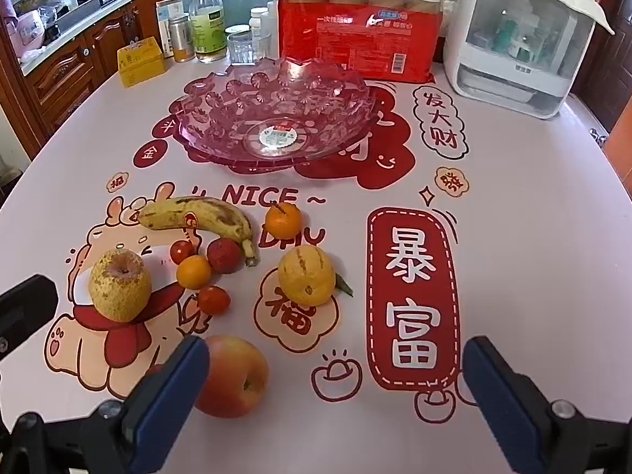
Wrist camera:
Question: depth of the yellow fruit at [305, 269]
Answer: About 0.272 meters

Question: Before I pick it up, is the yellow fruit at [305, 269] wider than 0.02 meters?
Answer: Yep

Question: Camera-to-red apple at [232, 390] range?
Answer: About 0.211 meters

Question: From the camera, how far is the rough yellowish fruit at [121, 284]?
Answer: About 0.249 meters

